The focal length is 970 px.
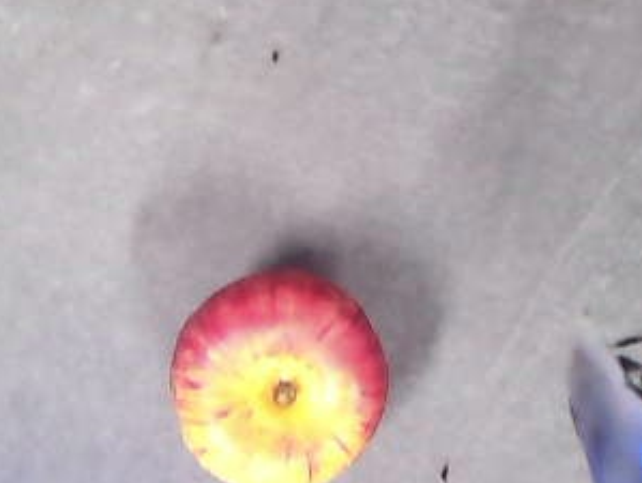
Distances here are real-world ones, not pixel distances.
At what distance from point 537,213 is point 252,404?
131 millimetres

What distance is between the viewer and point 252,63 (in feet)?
1.203

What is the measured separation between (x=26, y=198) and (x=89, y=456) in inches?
3.94

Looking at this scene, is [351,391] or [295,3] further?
[295,3]

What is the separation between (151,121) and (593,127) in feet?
0.539

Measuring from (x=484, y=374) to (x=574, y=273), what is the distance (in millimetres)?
49

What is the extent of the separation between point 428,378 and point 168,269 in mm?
104

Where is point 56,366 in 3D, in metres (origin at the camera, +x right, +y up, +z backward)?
(-0.099, -0.047, -0.362)

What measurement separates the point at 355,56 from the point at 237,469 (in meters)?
0.159

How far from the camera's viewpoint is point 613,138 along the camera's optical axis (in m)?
0.359

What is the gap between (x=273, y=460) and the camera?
29.8cm

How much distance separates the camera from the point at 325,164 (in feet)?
1.192

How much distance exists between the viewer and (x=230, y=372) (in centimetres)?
29.9

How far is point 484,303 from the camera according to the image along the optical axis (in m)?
0.358

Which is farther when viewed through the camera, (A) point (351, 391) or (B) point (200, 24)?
(B) point (200, 24)

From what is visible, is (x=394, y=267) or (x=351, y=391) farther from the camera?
(x=394, y=267)

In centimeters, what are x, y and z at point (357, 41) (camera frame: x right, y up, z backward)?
(1.4, 7.6, -36.6)

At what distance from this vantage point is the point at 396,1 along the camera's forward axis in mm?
366

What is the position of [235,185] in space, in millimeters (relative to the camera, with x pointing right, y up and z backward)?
(-32, 21, -364)

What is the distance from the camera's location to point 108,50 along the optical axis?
0.369m

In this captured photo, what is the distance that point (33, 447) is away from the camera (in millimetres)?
361
